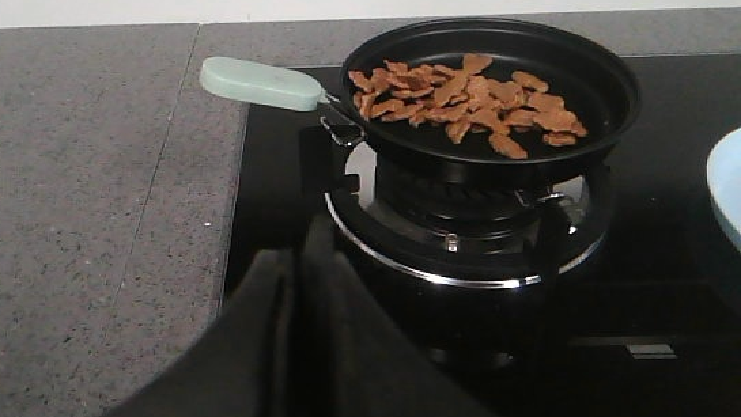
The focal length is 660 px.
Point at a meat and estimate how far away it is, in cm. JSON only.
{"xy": [465, 103], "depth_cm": 38.3}
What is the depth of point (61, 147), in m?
0.501
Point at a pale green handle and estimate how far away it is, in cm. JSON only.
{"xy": [261, 83], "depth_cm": 34.2}
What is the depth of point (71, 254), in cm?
40.8
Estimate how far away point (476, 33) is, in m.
0.451
